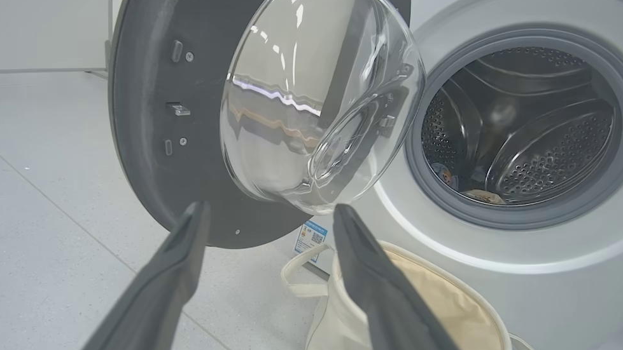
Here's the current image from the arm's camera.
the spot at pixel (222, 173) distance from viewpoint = 31.7 cm
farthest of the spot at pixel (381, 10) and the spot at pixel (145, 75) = the spot at pixel (381, 10)
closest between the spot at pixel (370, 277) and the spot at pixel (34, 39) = the spot at pixel (370, 277)
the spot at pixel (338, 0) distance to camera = 28.0 cm
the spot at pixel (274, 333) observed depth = 64.8 cm
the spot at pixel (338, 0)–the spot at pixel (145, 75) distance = 17.8 cm
